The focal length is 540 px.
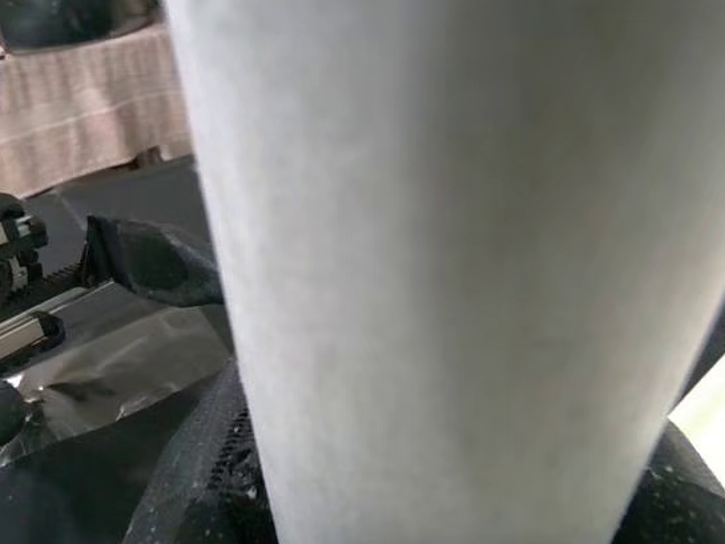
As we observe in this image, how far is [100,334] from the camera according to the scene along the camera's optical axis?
284 millimetres

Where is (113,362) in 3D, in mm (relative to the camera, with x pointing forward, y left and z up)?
(269, 125, -45)

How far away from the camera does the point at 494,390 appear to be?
4.7cm

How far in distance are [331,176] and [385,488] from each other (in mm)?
32

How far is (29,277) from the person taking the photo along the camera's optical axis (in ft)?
0.66

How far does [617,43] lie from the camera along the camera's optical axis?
3.5 centimetres

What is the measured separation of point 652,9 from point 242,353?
0.05m

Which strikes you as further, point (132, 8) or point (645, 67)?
point (132, 8)

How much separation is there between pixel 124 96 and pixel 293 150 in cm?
83.5

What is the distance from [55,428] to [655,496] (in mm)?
249

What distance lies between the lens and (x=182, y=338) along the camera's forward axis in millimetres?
283

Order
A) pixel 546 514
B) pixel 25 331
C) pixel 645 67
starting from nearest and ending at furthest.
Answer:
pixel 645 67 → pixel 546 514 → pixel 25 331

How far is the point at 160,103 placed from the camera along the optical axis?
0.80 meters

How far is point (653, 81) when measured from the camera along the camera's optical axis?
0.04 m

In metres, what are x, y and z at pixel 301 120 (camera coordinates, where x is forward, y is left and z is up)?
(0.040, 0.005, 0.011)

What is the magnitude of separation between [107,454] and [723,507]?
0.759 ft

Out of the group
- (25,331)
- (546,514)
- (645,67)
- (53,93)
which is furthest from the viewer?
(53,93)

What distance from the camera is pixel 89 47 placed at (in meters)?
0.72

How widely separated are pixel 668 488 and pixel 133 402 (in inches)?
9.39

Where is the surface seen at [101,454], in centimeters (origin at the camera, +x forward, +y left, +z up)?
(23.0, 11.1, -7.8)

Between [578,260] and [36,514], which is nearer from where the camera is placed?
[578,260]

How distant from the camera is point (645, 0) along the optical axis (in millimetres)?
34

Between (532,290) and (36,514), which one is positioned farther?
(36,514)
